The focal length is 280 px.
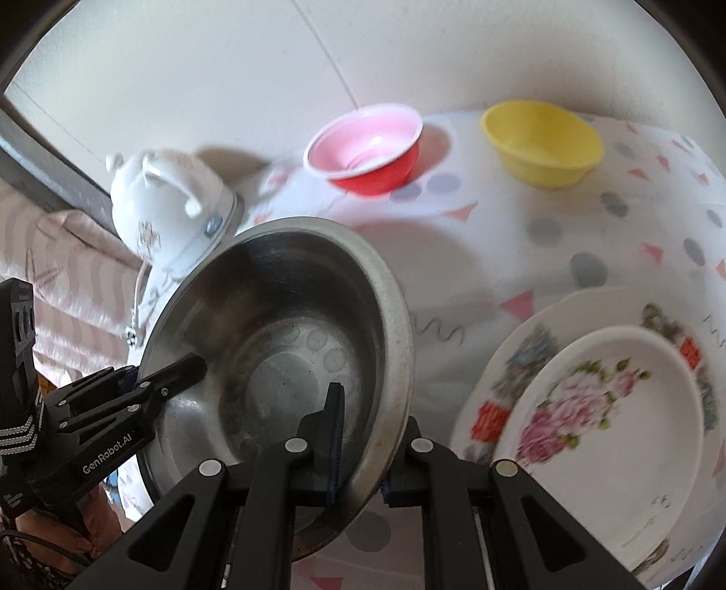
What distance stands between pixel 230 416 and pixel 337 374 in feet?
0.258

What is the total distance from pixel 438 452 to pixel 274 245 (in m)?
0.123

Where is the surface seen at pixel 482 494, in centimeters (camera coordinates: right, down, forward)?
(3.5, 5.1, 6.1)

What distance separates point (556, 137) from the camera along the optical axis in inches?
6.64

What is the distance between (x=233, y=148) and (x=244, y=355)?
0.323 meters

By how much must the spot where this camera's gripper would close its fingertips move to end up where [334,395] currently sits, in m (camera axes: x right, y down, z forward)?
(-0.010, -0.004, -0.022)

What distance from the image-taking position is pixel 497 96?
0.747ft

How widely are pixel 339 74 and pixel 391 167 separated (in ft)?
0.546

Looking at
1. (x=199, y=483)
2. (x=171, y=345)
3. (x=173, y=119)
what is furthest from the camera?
(x=173, y=119)

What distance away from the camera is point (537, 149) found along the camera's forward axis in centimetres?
18.6

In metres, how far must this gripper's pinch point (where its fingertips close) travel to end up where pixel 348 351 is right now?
0.025

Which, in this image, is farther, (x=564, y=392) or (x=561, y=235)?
(x=561, y=235)

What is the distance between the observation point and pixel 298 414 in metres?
0.144

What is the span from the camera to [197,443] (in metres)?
0.139

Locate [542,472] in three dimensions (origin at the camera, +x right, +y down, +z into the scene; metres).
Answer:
(0.094, 0.081, 0.103)

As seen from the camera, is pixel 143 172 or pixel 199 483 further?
pixel 143 172

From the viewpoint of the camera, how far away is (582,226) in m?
0.149

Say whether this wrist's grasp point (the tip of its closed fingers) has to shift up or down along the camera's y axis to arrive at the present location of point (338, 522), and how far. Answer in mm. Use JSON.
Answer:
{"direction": "down", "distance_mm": 25}

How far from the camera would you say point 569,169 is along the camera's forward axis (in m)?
0.137

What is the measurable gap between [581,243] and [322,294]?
181 millimetres

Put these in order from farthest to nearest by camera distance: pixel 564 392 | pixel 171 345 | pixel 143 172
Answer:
pixel 143 172 → pixel 171 345 → pixel 564 392

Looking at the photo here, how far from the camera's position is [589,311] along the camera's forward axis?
0.103m

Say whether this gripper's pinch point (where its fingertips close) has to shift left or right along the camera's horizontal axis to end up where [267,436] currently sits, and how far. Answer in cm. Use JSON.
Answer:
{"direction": "left", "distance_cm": 5.2}

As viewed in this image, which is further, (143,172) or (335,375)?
(143,172)

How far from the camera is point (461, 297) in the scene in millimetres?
169

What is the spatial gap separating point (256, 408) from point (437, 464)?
12.1cm

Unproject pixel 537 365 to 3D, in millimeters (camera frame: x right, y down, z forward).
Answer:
(85, 24, 112)
